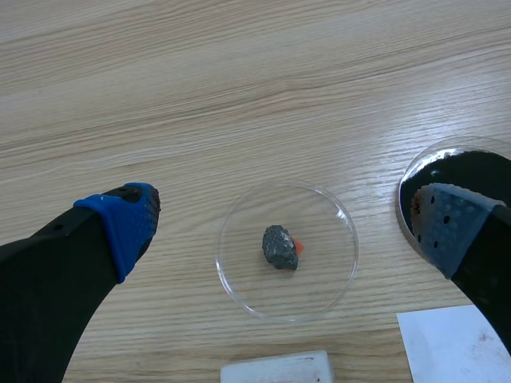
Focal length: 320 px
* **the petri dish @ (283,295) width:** 9.3 centimetres
